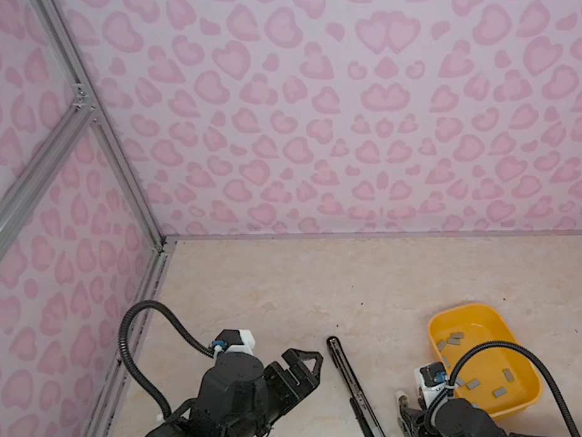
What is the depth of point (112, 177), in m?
1.080
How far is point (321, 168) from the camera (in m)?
1.113
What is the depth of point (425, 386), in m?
0.733
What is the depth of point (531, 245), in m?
1.221
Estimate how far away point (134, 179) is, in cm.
111.4
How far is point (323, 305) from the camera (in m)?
1.095
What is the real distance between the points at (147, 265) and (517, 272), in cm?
95.1
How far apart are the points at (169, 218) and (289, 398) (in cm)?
77.6
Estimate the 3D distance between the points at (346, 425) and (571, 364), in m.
0.490
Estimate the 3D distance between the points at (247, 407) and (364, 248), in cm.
71.1
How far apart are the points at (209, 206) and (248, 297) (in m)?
0.265
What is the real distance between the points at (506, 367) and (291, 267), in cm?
55.9
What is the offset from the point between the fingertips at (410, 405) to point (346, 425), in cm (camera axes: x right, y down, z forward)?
-11.4, 6.0, 7.8
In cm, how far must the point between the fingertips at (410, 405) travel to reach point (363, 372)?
17.5
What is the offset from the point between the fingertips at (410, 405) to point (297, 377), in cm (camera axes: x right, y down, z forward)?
-17.5, -8.8, -18.0
